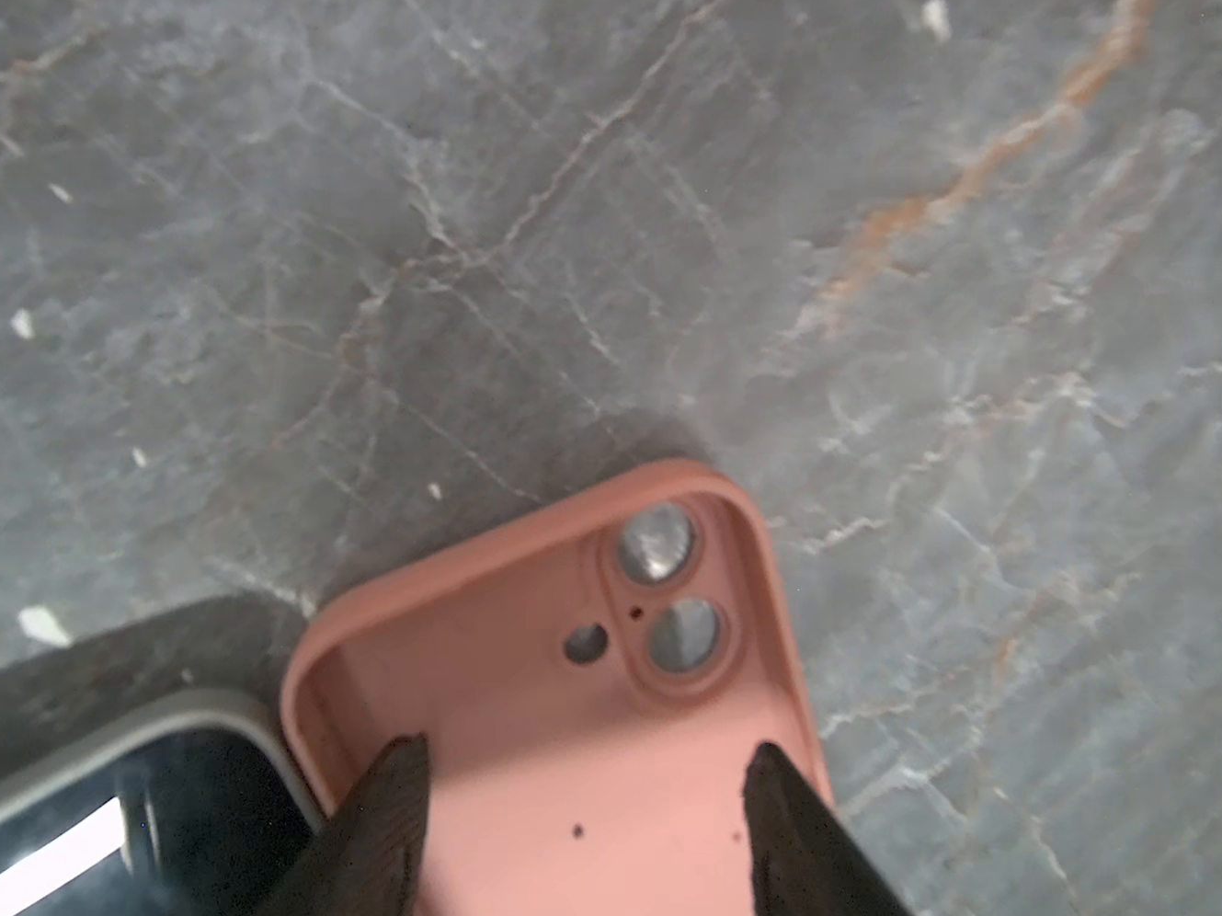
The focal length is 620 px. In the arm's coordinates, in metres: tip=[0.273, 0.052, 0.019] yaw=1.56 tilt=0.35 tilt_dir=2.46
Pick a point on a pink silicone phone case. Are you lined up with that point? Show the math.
Pink silicone phone case: at (585, 854)
Where the gripper would land: (566, 721)
Error right in the picture ≈ 0.003 m
Error up in the picture ≈ -0.025 m
Picture right, in the arm's axes = (cos(yaw), sin(yaw)) = (cos(1.56), sin(1.56)) = (0.011, 1.000)
Picture up, in the arm's axes = (-sin(yaw), cos(yaw)) = (-1.000, 0.011)
Move = error right × picture right + error up × picture up = 0.003 × (0.011, 1.000) + (-0.025) × (-1.000, 0.011) = (0.025, 0.003) m
Target = tip + move = (0.273, 0.052) + (0.025, 0.003) = (0.298, 0.055) m
Length of the move = √(0.025² + 0.003²) = 0.025 m
Lined up (within 0.02 m)? 0.025 ≥ 0.02, so no
